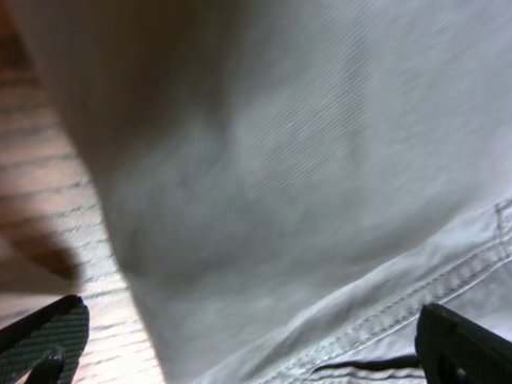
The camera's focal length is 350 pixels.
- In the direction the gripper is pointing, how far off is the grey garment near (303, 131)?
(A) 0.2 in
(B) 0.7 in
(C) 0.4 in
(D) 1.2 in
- D
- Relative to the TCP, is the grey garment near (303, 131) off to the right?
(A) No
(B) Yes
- B
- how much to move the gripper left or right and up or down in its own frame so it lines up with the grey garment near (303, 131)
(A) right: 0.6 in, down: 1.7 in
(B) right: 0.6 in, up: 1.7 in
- B
